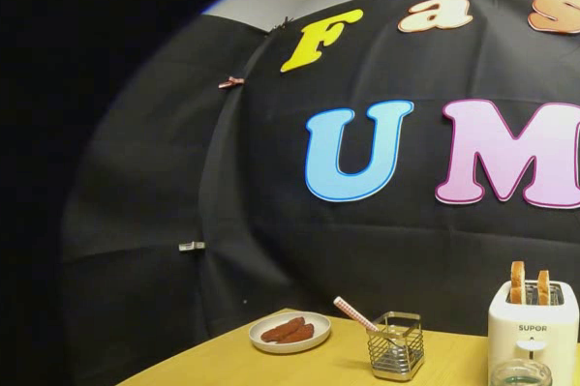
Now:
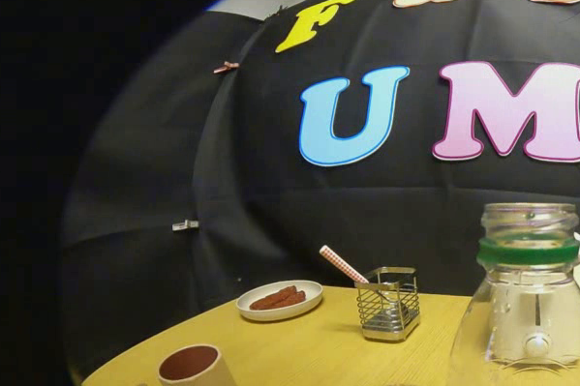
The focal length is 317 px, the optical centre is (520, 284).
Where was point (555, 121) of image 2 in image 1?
[554, 166]
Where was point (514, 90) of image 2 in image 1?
[515, 132]
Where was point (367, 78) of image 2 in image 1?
[372, 111]
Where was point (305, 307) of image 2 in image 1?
[316, 341]
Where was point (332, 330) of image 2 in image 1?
[344, 366]
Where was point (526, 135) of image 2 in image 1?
[525, 181]
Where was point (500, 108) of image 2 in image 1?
[501, 152]
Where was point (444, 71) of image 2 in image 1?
[448, 108]
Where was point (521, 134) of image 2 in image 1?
[521, 179]
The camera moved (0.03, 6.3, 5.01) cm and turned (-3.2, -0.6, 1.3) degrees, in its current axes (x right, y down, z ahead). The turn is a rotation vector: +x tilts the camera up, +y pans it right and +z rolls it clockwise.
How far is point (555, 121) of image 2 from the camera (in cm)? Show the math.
In image 1: (554, 166)
Lens distortion: too large to triangulate
Estimated depth: about 61.0 cm
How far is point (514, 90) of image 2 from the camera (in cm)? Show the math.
In image 1: (515, 132)
Lens distortion: too large to triangulate
Estimated depth: about 59.4 cm
